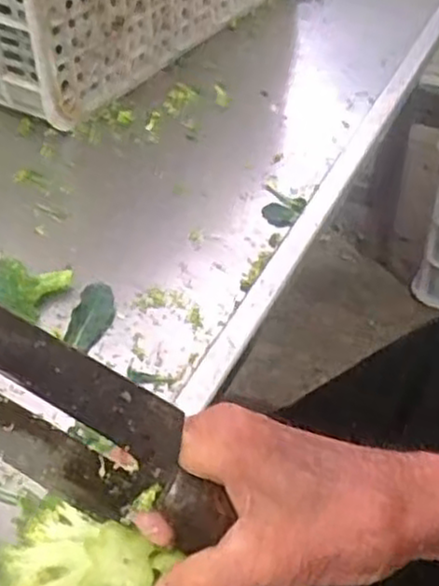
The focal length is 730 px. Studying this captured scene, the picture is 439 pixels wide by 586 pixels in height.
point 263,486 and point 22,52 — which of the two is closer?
point 263,486

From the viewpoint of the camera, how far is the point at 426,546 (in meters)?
0.294

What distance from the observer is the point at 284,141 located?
0.735 m

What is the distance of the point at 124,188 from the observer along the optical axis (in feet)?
2.308

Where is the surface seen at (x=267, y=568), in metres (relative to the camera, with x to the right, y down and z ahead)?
(0.019, 0.109, 0.295)

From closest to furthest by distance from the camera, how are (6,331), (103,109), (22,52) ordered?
(6,331)
(22,52)
(103,109)

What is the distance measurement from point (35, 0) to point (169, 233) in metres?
0.249

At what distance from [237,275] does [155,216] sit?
11.3 cm

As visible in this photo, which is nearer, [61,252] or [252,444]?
[252,444]

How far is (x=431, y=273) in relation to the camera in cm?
109.4

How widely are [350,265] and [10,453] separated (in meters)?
0.874

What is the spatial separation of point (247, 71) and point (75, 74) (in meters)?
0.221

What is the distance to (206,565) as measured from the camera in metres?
0.296

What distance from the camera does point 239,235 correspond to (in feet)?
2.107

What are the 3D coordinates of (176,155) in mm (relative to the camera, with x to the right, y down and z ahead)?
(-44, -140, 736)

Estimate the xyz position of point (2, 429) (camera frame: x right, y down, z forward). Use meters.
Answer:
(-0.088, 0.055, 0.290)

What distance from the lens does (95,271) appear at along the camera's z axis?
2.002ft

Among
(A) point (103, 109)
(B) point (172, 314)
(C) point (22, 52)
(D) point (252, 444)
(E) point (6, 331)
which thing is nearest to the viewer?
(E) point (6, 331)

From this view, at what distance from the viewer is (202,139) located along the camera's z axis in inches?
29.74

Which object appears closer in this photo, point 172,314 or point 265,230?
point 172,314

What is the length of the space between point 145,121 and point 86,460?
1.752 feet

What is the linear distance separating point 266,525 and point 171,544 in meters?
0.043

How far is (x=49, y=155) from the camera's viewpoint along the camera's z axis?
737 mm
